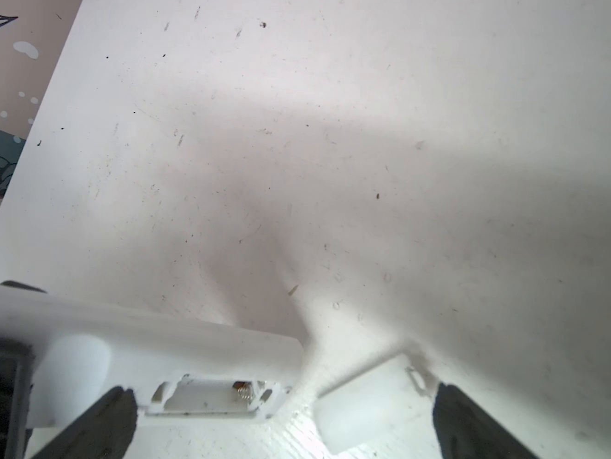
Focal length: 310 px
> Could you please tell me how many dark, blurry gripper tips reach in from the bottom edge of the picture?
There are two dark gripper tips at the bottom edge.
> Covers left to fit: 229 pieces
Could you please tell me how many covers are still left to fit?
There are 229 pieces left to fit.
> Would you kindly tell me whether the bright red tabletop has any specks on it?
The tabletop is actually white rather than bright red, and it does have small dark specks on it.
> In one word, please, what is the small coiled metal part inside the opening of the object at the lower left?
Spring
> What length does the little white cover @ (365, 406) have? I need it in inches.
2.5 in
